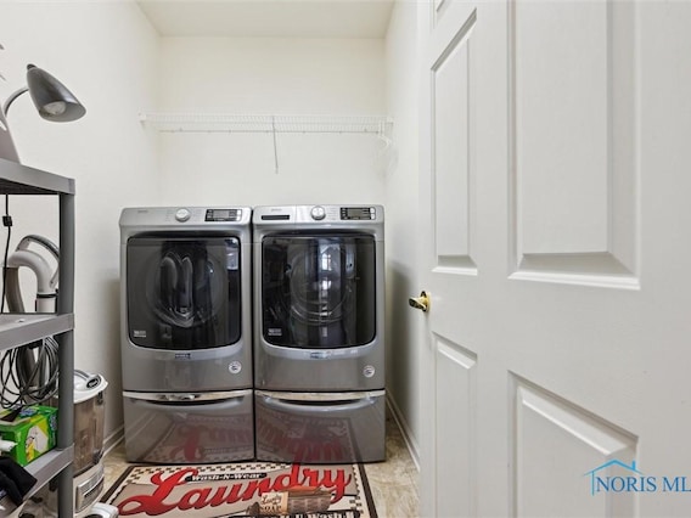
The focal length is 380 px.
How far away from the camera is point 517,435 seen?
0.68 meters

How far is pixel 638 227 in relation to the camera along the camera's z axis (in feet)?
1.49

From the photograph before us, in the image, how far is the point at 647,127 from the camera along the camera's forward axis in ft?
1.44

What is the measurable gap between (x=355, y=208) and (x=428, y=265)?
0.85 m

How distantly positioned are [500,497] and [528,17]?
0.84 meters

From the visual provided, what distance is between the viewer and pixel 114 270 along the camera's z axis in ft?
6.56

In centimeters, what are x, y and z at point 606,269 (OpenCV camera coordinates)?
(33, 1, 49)

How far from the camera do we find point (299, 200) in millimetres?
2587

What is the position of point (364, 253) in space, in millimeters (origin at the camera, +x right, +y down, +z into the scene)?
(88, -27, 1832)

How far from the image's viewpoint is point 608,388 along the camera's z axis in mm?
490

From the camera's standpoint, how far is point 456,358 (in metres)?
0.91

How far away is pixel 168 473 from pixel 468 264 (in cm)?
171

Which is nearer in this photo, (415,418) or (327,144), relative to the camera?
(415,418)

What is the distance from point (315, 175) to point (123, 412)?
1804 millimetres

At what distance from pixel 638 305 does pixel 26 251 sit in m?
1.43

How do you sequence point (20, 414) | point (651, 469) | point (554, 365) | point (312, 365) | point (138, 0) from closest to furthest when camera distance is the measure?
point (651, 469)
point (554, 365)
point (20, 414)
point (312, 365)
point (138, 0)

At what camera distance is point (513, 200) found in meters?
0.68

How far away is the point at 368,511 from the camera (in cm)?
148

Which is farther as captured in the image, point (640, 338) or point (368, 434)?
point (368, 434)

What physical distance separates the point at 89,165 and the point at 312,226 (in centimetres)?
111

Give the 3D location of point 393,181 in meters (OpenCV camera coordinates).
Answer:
(0.29, -0.48, 2.37)

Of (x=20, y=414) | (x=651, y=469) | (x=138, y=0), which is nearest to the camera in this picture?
(x=651, y=469)

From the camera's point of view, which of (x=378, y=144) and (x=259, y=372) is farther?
(x=378, y=144)
